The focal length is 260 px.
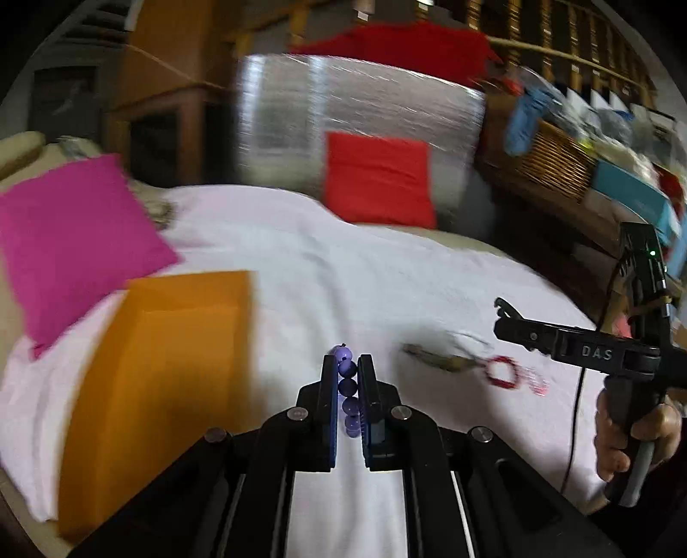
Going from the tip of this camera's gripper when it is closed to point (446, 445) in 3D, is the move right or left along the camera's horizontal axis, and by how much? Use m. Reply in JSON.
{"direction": "right", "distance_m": 0.032}

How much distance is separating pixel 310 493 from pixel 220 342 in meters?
0.215

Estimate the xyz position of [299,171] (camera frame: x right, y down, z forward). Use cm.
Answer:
(-18.1, -51.5, 100.1)

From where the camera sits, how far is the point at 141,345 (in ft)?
0.935

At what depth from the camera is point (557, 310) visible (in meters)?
0.479

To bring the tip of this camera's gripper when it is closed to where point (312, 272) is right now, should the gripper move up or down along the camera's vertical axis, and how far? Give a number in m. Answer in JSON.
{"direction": "up", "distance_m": 0.076}

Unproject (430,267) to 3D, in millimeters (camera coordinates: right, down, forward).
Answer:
(187, -60, 546)

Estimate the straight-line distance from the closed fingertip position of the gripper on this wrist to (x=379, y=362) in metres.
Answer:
0.200

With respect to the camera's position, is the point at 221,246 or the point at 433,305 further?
the point at 221,246

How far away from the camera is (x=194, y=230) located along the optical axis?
22.16 inches

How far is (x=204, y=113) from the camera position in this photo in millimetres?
684

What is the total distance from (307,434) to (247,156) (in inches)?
44.68

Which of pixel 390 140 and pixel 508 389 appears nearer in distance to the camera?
pixel 508 389

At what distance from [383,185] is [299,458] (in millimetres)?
923

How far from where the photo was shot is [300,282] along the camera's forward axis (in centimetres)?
45.3

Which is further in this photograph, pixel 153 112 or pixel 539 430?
pixel 153 112

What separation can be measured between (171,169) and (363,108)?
2.514ft

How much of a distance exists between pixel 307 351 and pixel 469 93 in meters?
1.153

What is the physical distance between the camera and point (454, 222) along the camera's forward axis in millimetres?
1142

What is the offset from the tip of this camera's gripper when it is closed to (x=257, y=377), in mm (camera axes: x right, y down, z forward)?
(-98, 60, 152)

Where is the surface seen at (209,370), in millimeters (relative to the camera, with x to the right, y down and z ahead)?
(-158, 89, 275)

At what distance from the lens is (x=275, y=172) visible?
39.31 inches

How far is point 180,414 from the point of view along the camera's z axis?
0.730 ft

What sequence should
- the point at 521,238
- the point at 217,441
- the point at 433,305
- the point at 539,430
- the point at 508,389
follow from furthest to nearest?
the point at 521,238 > the point at 433,305 > the point at 508,389 > the point at 539,430 > the point at 217,441

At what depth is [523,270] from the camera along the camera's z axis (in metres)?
0.621

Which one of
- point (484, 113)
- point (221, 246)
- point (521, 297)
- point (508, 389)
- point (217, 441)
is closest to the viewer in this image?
point (217, 441)

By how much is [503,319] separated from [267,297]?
0.335 metres
